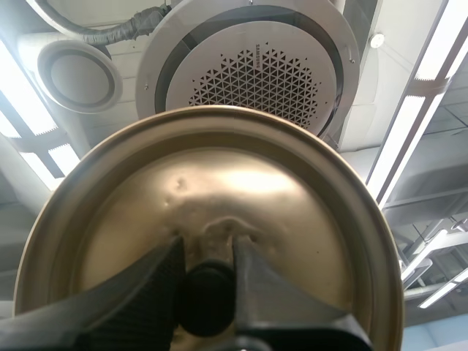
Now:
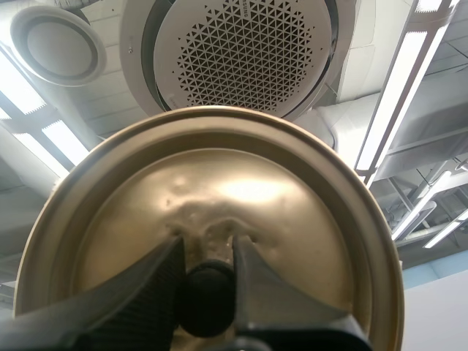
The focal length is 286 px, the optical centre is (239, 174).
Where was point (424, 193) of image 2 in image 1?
[420, 249]
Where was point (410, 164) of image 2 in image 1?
[407, 219]
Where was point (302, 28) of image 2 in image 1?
[309, 82]
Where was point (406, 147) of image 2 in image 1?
[403, 202]
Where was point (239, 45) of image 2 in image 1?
[249, 92]
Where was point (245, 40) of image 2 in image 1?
[255, 88]
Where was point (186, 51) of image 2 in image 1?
[198, 92]
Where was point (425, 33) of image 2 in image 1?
[423, 98]
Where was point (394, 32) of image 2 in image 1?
[394, 95]
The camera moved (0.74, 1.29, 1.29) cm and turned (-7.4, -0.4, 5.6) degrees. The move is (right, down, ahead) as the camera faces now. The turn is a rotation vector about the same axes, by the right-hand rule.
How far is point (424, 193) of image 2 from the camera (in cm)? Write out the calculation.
Match in image 1: (420, 249)
Lens distortion: small
Without the rotation = (420, 249) rotated by (7.4, 0.4, -5.6) degrees = (424, 193)
Shift in x = 424 - 424 = 0 px, too small to triangulate
Depth: about 256.4 cm
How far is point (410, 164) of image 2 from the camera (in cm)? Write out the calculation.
Match in image 1: (407, 219)
Lens distortion: small
Without the rotation = (407, 219) rotated by (7.4, 0.4, -5.6) degrees = (410, 165)
Shift in y = 165 - 164 = 1 px, too small to triangulate
Depth: about 206.2 cm
